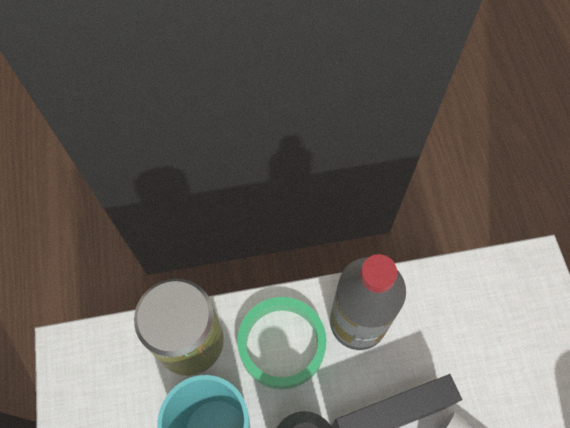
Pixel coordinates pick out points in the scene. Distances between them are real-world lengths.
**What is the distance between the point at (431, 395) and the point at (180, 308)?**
24.7 centimetres

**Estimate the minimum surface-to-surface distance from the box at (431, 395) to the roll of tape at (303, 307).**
5.1 centimetres

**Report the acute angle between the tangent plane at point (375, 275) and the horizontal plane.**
0 deg

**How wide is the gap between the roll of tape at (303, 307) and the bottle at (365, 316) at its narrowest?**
0.9 centimetres

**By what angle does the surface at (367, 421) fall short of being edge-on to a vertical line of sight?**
90 deg

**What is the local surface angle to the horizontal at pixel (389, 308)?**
61 deg

